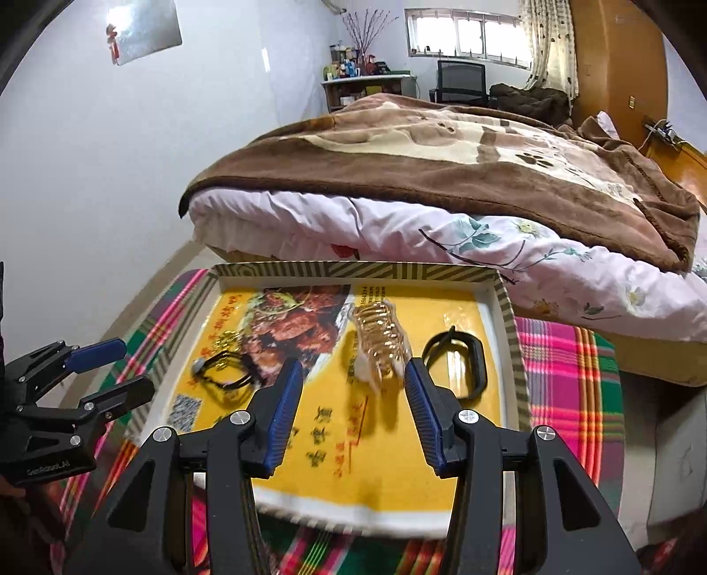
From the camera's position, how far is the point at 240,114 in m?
1.308

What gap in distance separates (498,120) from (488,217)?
1.184 m

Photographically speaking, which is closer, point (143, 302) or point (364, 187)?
point (364, 187)

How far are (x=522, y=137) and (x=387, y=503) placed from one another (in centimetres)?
130.5

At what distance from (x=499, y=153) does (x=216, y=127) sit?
4.754ft

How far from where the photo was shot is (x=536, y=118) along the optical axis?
132.6cm

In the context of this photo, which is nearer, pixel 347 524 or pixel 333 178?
pixel 347 524

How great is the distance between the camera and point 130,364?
25.9 cm

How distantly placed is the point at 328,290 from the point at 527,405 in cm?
22.4

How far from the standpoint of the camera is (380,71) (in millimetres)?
1838

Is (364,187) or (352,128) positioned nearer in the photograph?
(364,187)

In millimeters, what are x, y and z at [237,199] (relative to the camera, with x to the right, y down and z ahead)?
(-279, -238, 595)

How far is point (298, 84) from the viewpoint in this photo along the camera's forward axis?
64.11 inches

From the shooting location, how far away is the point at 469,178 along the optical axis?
564 millimetres

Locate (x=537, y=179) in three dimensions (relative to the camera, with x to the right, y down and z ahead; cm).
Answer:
(50.8, -32.1, 56.3)

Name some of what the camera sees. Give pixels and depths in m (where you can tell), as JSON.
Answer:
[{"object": "shallow cardboard box", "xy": [508, 310], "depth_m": 0.212}, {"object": "black band", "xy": [459, 363]}]

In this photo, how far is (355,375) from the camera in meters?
0.223

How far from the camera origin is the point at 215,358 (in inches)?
9.66
